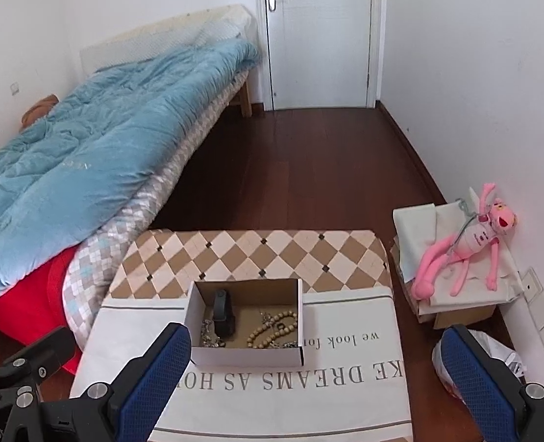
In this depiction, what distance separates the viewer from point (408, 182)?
5.019 ft

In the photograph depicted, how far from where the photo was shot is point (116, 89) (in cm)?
168.4

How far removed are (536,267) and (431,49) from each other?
46.42 inches

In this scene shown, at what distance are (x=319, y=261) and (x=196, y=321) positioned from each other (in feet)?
0.855

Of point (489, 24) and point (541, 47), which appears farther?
point (489, 24)

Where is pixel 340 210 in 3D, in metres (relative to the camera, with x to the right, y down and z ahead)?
(0.321, -0.049, 1.400)

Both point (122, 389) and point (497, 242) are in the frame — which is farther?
point (497, 242)

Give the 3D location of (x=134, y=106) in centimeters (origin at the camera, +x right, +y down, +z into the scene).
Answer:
(-66.1, -53.9, 124.7)

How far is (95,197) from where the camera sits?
0.661 m

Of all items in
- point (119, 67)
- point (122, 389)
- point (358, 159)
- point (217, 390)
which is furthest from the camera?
point (119, 67)

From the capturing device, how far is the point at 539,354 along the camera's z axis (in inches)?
20.78

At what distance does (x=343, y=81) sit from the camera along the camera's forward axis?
2265 mm

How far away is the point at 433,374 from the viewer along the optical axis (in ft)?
2.452

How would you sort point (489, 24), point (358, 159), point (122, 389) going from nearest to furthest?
point (122, 389), point (489, 24), point (358, 159)

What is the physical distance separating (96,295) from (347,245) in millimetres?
570

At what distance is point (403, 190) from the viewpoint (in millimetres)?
1478

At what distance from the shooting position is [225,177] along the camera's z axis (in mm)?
1720

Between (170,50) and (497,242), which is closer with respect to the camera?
(497,242)

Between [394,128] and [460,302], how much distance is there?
1.569 meters

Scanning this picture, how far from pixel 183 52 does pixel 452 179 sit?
72.70 inches

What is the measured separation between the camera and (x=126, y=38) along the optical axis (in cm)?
196.3

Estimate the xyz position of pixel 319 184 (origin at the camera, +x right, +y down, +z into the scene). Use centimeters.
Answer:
(24.6, -19.0, 156.9)

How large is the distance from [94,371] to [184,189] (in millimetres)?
1330
